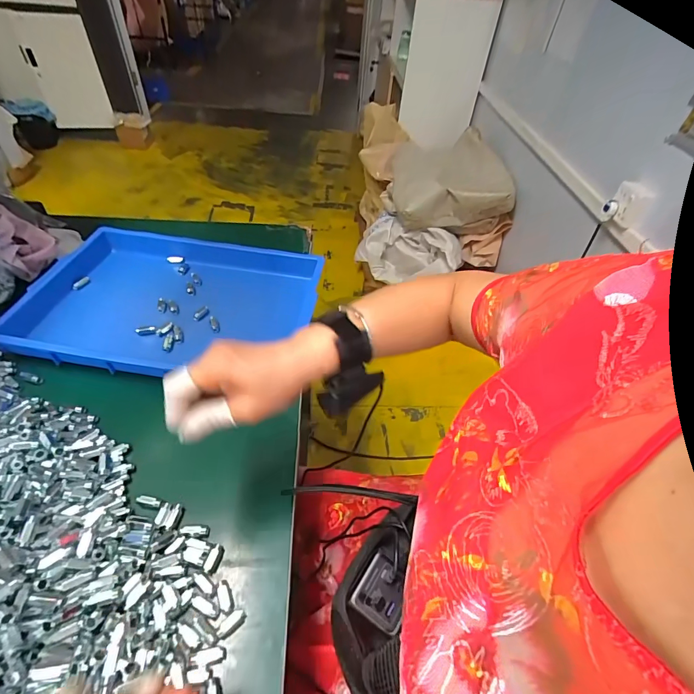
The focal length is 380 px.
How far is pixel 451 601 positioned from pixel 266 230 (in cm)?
77.1

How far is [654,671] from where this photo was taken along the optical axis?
12.8 cm

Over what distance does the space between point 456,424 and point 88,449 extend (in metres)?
0.43

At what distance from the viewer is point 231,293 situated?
760mm

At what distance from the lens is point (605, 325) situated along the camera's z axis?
0.21 meters

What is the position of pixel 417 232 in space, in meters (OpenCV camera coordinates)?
(0.321, -0.519, 1.735)

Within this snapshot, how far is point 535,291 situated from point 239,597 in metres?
0.39

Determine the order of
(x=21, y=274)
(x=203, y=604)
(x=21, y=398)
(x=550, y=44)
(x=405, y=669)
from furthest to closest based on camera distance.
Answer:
(x=550, y=44), (x=21, y=274), (x=21, y=398), (x=203, y=604), (x=405, y=669)

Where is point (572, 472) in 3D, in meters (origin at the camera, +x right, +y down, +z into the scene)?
(0.112, 0.062, 0.191)

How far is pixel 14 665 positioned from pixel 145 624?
0.299ft

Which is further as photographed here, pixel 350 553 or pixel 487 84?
pixel 487 84

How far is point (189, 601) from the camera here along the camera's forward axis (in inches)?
14.48

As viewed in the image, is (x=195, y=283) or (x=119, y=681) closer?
(x=119, y=681)

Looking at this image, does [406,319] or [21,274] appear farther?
[21,274]

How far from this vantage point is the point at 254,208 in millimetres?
2622

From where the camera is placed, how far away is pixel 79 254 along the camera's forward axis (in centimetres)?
65.9

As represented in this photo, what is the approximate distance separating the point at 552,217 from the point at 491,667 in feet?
6.13

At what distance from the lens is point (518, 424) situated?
0.23m

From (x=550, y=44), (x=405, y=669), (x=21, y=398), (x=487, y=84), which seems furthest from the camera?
(x=487, y=84)

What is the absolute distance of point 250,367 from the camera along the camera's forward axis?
315 millimetres

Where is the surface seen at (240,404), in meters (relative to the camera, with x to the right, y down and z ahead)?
(-0.087, 0.047, 0.315)

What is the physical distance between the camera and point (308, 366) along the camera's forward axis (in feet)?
1.09

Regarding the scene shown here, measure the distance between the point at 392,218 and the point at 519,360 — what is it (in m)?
1.66
